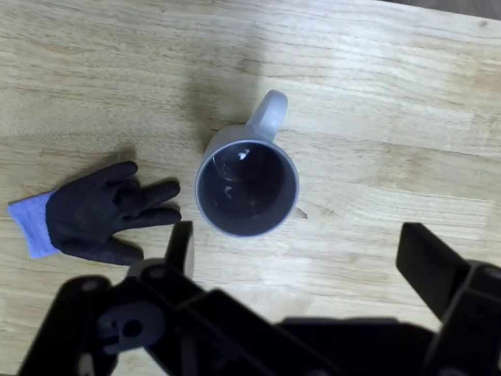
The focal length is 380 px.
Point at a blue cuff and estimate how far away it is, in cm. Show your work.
Position in the image: (35, 224)
Endpoints: (29, 198), (45, 256)
Size in pixels = sqrt((45 - 29)^2 + (256 - 198)^2) = 60 px
Actual size ≈ 7.2 cm
Depth = focal length * actual size / size in pixels = 380 * 7.2 / 60 = 45.6 cm
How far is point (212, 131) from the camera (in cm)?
42.0
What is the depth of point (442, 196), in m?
0.453
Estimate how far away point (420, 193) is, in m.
0.451
